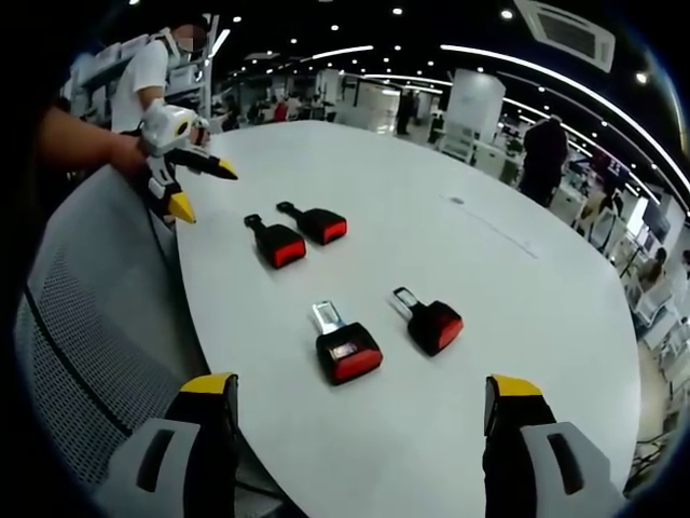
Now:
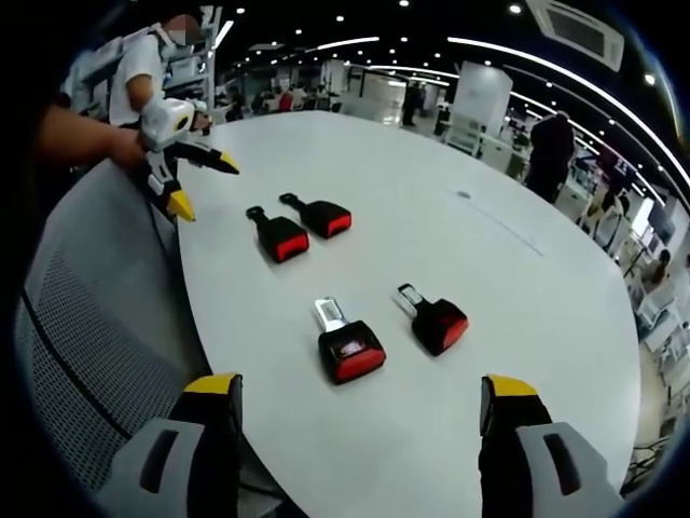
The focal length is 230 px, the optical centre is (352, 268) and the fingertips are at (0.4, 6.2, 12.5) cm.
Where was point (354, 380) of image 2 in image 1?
[352, 380]
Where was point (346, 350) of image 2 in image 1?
[343, 350]
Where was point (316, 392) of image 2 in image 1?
[314, 393]
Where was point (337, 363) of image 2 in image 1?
[335, 363]
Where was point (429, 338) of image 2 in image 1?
[425, 339]
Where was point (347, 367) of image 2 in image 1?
[345, 368]
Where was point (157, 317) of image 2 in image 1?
[157, 322]
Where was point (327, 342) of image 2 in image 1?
[324, 343]
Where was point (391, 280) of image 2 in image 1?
[386, 283]
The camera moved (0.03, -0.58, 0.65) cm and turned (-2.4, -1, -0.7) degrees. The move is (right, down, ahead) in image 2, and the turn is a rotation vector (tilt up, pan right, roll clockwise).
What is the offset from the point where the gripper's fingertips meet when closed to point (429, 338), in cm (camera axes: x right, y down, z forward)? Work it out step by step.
In image 1: (425, 339)
Lens distortion: small
Without the rotation = (425, 339) rotated by (2.4, 1, 0.7) degrees = (428, 330)
Parallax in y = 330 - 338 = -8 px, too small to triangulate
Depth by eye ≈ 21.8 cm
Right of the camera ≈ 7.8 cm
Down from the camera ≈ 7.1 cm
Offset = (right, down, depth) - fingertips = (7.8, 7.1, 21.8) - (0.4, 6.2, 12.5) = (7.4, 0.9, 9.3) cm
Between the fingers? no
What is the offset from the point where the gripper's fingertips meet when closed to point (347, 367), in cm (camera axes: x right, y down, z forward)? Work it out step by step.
In image 1: (345, 368)
Lens distortion: small
Without the rotation = (345, 368) rotated by (2.4, 1, 0.7) degrees = (348, 357)
Parallax in y = 357 - 367 = -10 px
Pixels from centre = 357 - 268 = 89 px
Depth = (focal length * move down - pixels from centre * move ahead) / parallax = (230 * (-0.58) - 89 * 0.65) / (-10) = (-133.4 - 57.85) / (-10) = -191.25 / (-10) = 19.1 cm
Right of the camera ≈ -0.4 cm
Down from the camera ≈ 8.8 cm
Offset = (right, down, depth) - fingertips = (-0.4, 8.8, 19.1) - (0.4, 6.2, 12.5) = (-0.8, 2.6, 6.6) cm
Between the fingers? no
